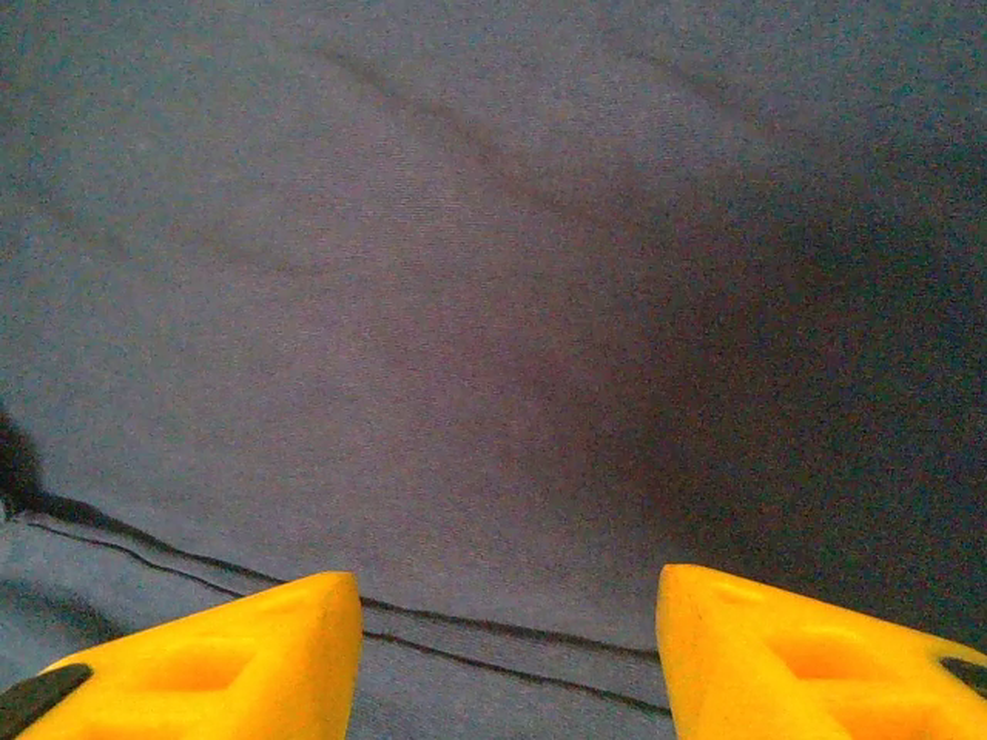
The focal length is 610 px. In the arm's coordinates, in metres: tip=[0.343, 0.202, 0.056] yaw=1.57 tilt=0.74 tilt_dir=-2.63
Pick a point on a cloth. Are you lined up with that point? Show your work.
Cloth: at (498, 309)
Going straight down, the gripper lands at: (590, 563)
Offset right in the picture ≈ -0.020 m
Offset up in the picture ≈ 0.060 m
Picture right, in the arm's axes = (cos(yaw), sin(yaw)) = (cos(1.57), sin(1.57)) = (0.001, 1.000)
Picture up, in the arm's axes = (-sin(yaw), cos(yaw)) = (-1.000, 0.001)
Move = offset right · picture right + offset up · picture up = -0.020 · (0.001, 1.000) + 0.060 · (-1.000, 0.001) = (-0.060, -0.020) m
New position = tip + move = (0.343, 0.202) + (-0.060, -0.020) = (0.283, 0.182) m
Distance to move = √((-0.060)² + (-0.020)²) = 0.063 m
Lined up (within 0.02 m)? 0.063 ≥ 0.02, so no
